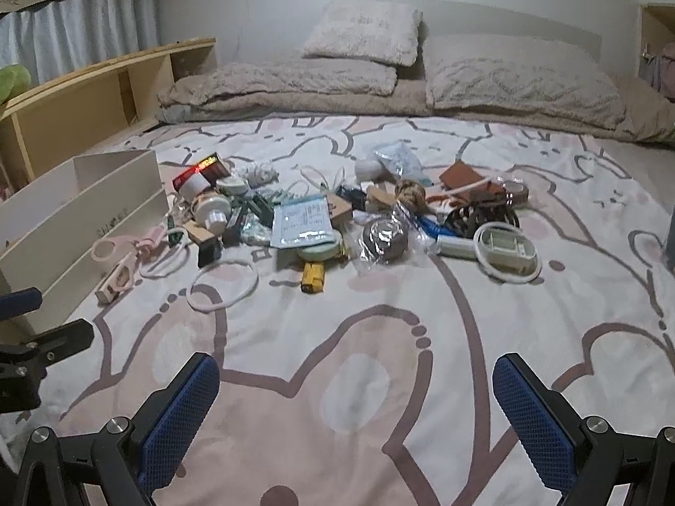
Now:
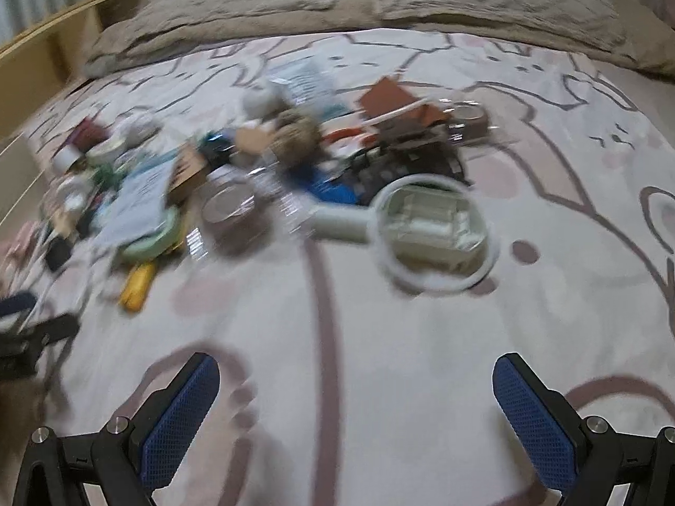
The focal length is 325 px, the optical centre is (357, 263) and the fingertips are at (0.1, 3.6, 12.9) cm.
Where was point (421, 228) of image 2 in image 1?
[501, 250]
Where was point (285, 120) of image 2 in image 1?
[405, 184]
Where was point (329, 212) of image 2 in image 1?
[449, 239]
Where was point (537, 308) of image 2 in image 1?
[567, 291]
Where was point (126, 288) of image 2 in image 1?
[306, 277]
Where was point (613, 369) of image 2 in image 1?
[615, 319]
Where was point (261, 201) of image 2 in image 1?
[407, 231]
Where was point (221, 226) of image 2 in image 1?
[387, 242]
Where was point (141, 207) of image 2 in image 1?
[312, 225]
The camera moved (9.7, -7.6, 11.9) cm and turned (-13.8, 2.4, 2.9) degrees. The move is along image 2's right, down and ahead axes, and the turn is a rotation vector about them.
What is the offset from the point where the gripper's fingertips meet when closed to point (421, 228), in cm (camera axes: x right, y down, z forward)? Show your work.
In image 1: (501, 250)
Lens distortion: too large to triangulate
Estimated depth ~ 19.3 cm
Right of the camera = (x - centre x) * depth / focal length = (421 - 357) * 19.3 / 325 = 3.8 cm
Down from the camera = (y - centre y) * depth / focal length = (228 - 263) * 19.3 / 325 = -2.1 cm
From the fingertips = (right, down, depth) - fingertips = (3.8, -2.1, 19.3) - (0.1, 3.6, 12.9) = (3.7, -5.7, 6.4) cm
Would the fingertips close on that exact spot? no
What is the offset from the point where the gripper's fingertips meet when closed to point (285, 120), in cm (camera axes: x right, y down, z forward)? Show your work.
In image 1: (405, 184)
Lens distortion: too large to triangulate
Estimated depth ~ 24.7 cm
Right of the camera ~ -6.1 cm
Down from the camera ~ -11.9 cm
From the fingertips = (right, down, depth) - fingertips = (-6.1, -11.9, 24.7) - (0.1, 3.6, 12.9) = (-6.2, -15.5, 11.8) cm
Would the fingertips close on that exact spot? no
